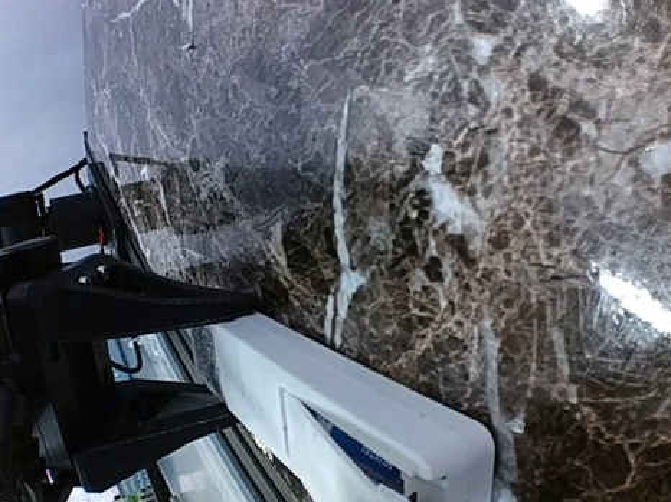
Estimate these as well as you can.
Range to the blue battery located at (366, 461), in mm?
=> about 102 mm
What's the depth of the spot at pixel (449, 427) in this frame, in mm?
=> about 93 mm
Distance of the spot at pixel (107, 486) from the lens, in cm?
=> about 15.8 cm
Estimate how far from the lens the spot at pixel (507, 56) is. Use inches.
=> about 2.9 in
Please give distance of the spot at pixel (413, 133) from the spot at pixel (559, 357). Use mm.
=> about 52 mm
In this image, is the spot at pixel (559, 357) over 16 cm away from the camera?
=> no
